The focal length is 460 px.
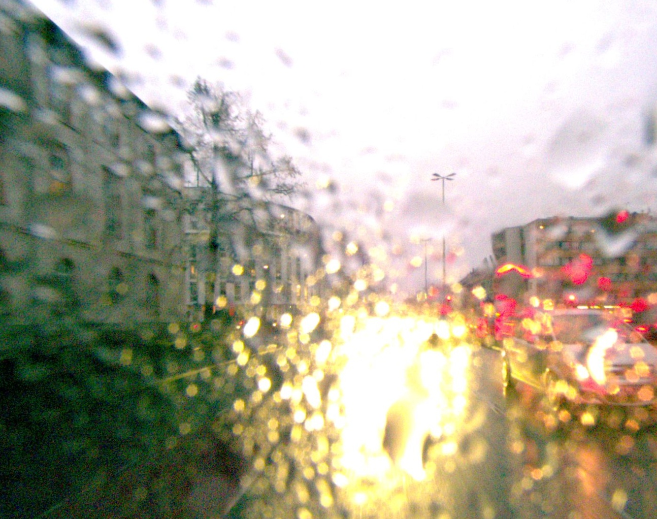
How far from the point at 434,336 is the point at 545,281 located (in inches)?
915

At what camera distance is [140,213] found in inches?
1050

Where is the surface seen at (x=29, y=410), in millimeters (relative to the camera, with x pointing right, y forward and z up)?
(-5506, 9030, -2874)

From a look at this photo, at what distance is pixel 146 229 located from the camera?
27609 mm

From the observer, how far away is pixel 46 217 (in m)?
19.7

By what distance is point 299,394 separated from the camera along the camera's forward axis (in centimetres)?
985

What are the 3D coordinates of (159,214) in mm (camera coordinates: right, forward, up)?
(-9539, 28634, 2354)

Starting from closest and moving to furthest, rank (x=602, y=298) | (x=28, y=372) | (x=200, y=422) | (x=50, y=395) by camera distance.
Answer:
1. (x=200, y=422)
2. (x=50, y=395)
3. (x=28, y=372)
4. (x=602, y=298)

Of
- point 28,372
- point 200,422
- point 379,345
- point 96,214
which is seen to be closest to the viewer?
point 200,422

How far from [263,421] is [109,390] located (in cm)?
559

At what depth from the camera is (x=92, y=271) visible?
2195cm

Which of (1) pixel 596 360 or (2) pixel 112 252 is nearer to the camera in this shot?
(1) pixel 596 360

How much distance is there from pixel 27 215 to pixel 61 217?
8.56 feet

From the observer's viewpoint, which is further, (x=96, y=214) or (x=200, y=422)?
(x=96, y=214)

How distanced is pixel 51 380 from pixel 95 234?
11342 mm

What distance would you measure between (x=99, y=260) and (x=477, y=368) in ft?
64.7

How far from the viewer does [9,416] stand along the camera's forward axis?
856 centimetres

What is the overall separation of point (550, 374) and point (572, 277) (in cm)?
3920

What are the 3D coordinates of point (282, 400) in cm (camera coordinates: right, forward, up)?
(-90, 947, -296)

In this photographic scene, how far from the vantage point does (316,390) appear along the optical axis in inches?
414

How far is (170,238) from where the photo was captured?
29826 mm

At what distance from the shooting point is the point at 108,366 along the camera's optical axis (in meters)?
14.9

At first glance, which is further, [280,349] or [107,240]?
[280,349]
